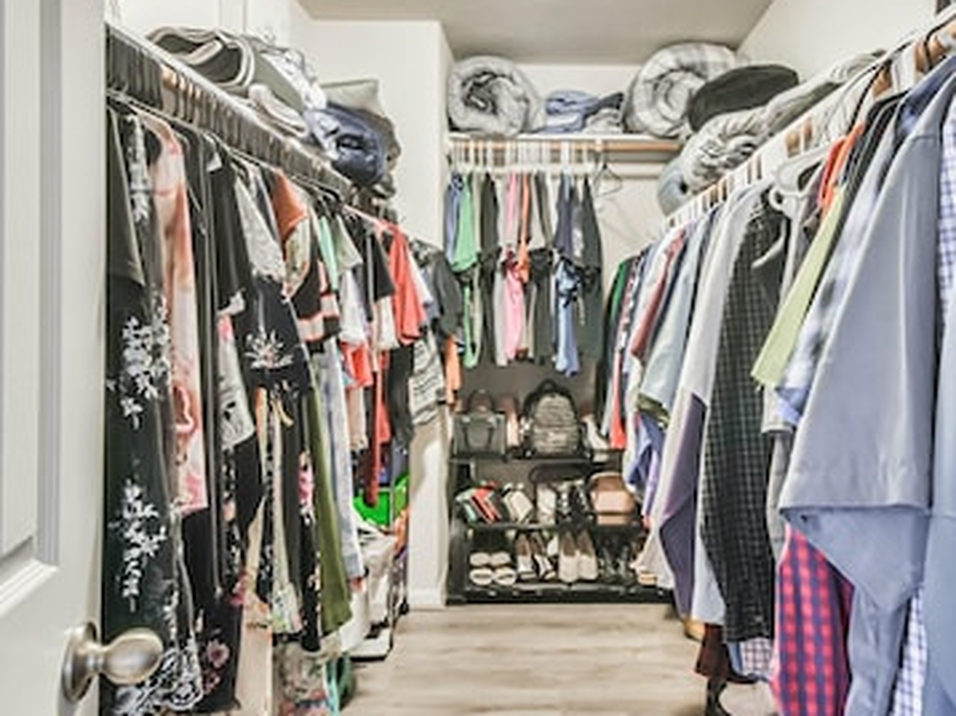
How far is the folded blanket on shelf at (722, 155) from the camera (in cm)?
240.6
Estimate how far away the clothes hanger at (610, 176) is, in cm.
360.9
